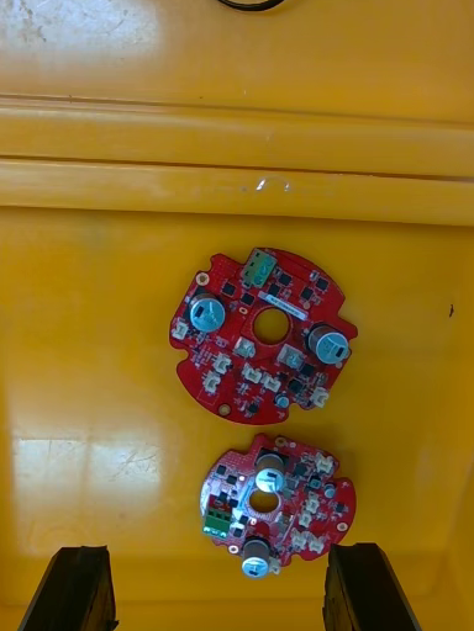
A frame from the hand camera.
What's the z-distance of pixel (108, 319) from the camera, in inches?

approx. 9.6 in

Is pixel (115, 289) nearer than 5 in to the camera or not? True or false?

false

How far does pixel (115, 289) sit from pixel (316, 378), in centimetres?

approx. 11.3 cm

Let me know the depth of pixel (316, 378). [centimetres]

approx. 25.4 cm

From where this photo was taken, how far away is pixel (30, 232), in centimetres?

approx. 22.6 cm

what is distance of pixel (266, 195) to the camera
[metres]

approx. 0.166 m

